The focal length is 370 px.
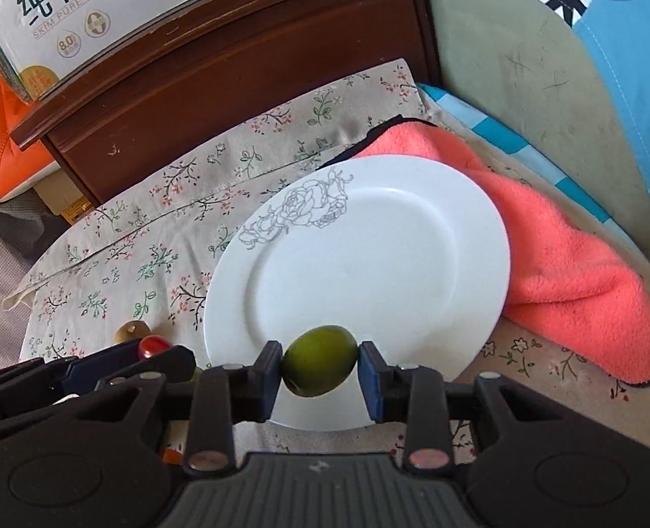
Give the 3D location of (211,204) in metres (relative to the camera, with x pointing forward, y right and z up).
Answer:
(0.361, -0.114, 0.059)

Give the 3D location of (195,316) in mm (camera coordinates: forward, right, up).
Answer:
(269, -97, -40)

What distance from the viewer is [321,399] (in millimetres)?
187

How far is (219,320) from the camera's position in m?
0.248

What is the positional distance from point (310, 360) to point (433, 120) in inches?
12.22

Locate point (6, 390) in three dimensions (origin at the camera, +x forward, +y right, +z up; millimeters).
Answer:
(120, -147, -59)

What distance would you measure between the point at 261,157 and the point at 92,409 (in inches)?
12.93

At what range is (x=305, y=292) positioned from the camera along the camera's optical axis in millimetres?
246

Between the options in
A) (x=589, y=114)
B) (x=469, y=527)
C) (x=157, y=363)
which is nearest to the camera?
(x=469, y=527)

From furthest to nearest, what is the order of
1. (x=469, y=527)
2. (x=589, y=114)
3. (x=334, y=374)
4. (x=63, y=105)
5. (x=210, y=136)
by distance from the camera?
1. (x=210, y=136)
2. (x=63, y=105)
3. (x=589, y=114)
4. (x=334, y=374)
5. (x=469, y=527)

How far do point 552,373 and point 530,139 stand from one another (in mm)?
228

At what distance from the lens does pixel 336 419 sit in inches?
6.89

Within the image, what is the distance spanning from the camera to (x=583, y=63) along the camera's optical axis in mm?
183

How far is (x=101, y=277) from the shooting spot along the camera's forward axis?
0.348 meters

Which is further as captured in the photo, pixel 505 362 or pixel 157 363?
pixel 505 362

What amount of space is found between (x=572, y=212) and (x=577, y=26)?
13.4 centimetres

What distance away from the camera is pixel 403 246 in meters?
0.236

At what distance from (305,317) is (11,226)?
0.548 m

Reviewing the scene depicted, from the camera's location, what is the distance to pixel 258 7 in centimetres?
28.5

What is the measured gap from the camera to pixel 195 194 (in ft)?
1.217

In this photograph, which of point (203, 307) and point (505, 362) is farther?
point (203, 307)

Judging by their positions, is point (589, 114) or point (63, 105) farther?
point (63, 105)

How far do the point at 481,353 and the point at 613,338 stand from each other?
76 millimetres
